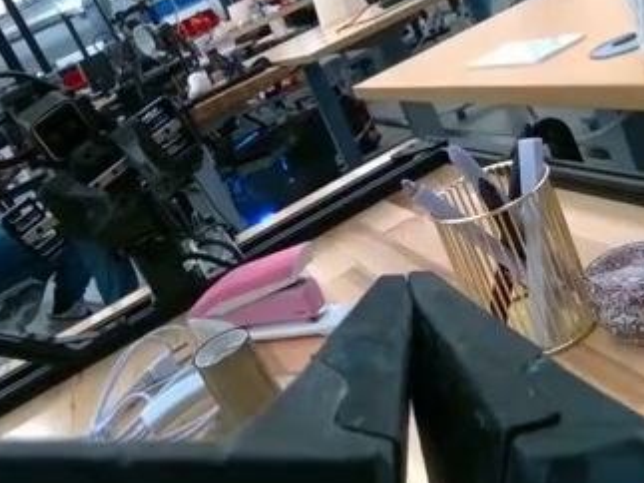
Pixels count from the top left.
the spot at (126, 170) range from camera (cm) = 59.7
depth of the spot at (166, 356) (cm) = 61.9
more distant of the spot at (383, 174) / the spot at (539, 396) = spot at (383, 174)
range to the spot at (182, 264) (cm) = 72.4
